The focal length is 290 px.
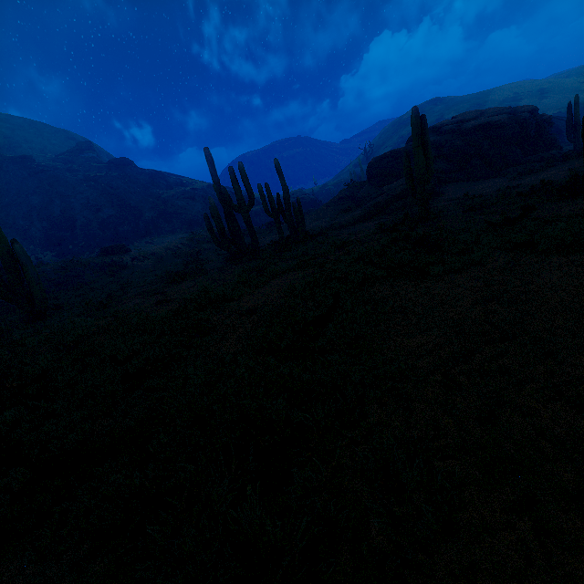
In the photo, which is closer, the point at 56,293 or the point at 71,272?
the point at 56,293

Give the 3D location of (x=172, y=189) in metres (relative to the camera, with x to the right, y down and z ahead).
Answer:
(-20.26, -17.47, 49.69)

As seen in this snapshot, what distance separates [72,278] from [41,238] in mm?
22737

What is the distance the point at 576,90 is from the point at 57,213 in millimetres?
91417

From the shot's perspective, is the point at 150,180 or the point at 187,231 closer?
the point at 187,231

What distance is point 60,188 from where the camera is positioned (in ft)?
137

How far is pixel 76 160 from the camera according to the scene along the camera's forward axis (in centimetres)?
5353

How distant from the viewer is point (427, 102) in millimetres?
79688

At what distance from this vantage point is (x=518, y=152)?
57.2ft

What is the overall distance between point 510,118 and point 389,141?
6438 centimetres

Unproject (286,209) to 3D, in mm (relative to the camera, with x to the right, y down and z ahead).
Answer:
(-274, -3816, 13492)

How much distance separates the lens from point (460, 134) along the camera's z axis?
20078 millimetres

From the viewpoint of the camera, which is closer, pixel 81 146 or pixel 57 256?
pixel 57 256

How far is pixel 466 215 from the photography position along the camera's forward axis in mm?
9133

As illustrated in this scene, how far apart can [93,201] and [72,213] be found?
142 inches

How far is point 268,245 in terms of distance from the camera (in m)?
16.1

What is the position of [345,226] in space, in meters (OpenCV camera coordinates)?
(2.75, -3.36, 15.05)

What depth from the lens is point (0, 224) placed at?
120 ft

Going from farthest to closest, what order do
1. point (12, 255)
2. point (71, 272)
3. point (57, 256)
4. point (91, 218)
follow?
point (91, 218)
point (57, 256)
point (71, 272)
point (12, 255)

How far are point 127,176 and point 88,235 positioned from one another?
1763cm

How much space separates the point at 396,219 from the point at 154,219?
38.4m

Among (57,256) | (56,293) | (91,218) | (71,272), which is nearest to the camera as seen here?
(56,293)

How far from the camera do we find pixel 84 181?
4497 cm
